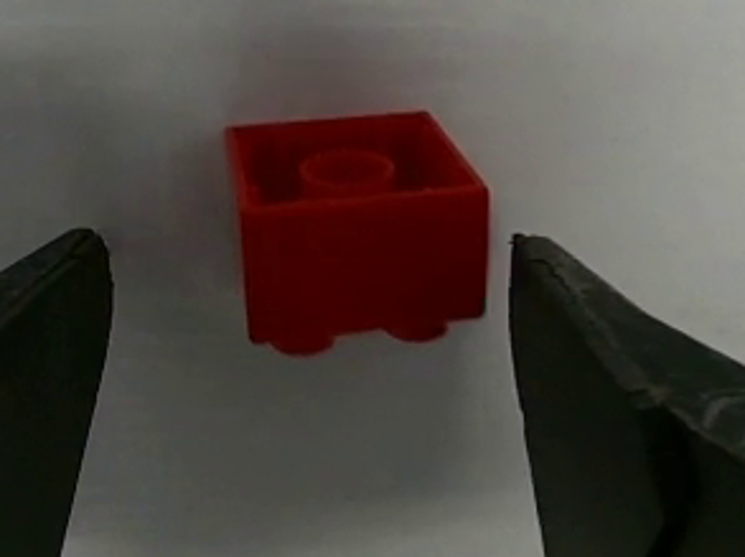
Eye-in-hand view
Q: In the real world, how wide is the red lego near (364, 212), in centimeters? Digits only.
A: 3.1
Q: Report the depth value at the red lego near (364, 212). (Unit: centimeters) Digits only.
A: 12.5
